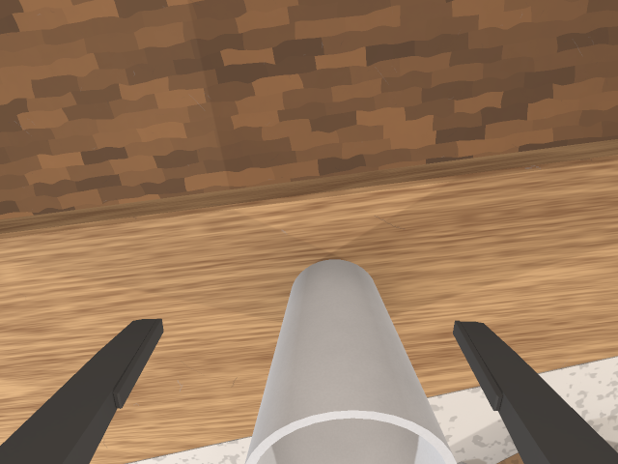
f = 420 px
Should you shift left or right to be lined up with the cup at x=343, y=379? Answer: right
In the wrist camera, up or down from the end effector centerline, how far is the cup at x=343, y=379? Answer: down 1.0 inches
I'd like the distance from the camera to the cup at x=343, y=379. Answer: 5.1 inches
